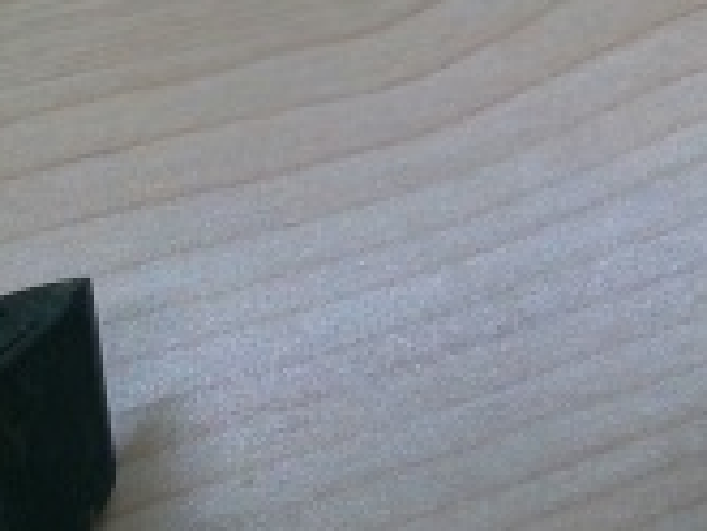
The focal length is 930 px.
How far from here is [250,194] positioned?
0.12 m

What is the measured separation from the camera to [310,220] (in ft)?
0.38

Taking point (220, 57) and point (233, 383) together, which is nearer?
point (233, 383)

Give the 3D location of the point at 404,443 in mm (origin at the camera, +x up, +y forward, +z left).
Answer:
(-19, 101, -6)

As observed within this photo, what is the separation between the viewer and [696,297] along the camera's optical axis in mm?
107

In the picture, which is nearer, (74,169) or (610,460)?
(610,460)

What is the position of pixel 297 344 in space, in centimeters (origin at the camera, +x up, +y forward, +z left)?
(-0.9, 10.7, 0.6)

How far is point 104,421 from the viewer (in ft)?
0.30

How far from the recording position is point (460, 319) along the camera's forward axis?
108 mm

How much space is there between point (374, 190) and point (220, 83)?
2.7cm

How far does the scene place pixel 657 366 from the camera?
4.07 inches

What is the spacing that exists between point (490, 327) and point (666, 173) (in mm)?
31

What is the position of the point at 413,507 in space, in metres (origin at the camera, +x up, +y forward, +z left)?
(-0.026, 0.098, -0.006)

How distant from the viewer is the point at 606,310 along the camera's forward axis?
0.11 metres

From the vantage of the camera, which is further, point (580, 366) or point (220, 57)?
point (220, 57)

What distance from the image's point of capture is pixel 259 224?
4.53 inches

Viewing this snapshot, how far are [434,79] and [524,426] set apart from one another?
0.05 m

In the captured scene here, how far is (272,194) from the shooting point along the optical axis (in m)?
0.12

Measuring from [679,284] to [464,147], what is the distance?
0.03 metres

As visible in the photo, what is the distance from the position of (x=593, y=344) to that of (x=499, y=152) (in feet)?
0.09

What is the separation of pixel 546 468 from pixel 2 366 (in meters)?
0.06
